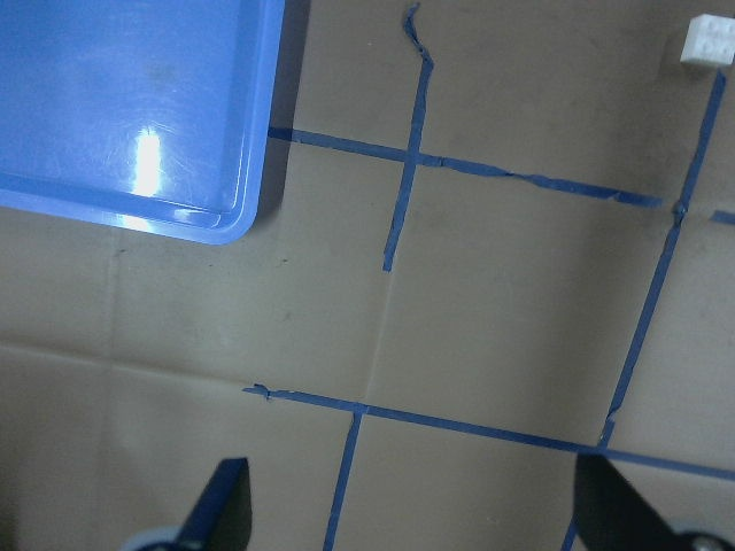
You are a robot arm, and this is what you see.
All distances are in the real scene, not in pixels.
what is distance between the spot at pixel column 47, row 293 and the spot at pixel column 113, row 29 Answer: approx 24 cm
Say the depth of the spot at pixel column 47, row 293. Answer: It's roughly 49 cm from the lens.
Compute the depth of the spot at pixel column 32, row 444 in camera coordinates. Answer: Close to 53 cm.
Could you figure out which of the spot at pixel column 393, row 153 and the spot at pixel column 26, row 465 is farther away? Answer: I think the spot at pixel column 26, row 465.
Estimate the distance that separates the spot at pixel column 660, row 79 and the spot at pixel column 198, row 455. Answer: ~54 cm
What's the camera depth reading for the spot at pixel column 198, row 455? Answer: Estimated at 53 cm.
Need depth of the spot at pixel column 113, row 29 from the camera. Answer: Close to 43 cm.
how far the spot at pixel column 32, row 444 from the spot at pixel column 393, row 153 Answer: The distance is about 46 cm.
